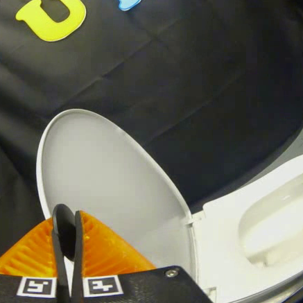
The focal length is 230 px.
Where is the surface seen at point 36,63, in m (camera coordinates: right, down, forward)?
(-0.472, -0.433, 0.809)

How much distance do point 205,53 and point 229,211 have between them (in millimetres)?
720

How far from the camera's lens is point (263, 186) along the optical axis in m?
0.578

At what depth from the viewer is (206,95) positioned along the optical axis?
0.971 meters

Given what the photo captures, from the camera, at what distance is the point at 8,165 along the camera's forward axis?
0.955 m

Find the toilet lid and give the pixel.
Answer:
(103, 175)

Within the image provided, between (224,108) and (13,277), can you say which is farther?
(224,108)

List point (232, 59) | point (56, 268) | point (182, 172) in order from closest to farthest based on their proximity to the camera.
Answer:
point (56, 268) → point (232, 59) → point (182, 172)

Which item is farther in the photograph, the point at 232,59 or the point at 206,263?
the point at 232,59

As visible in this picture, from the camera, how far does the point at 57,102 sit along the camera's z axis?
0.899 metres

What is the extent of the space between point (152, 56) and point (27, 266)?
0.936 meters

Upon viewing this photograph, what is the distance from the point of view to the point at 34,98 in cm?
87.3

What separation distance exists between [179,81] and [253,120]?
45.4 cm

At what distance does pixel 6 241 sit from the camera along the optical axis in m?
0.789

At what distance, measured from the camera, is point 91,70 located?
2.820 feet

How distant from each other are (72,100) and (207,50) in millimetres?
645

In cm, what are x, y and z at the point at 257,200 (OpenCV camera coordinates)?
(29.1, 15.1, 54.8)

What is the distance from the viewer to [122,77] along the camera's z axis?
2.918 feet
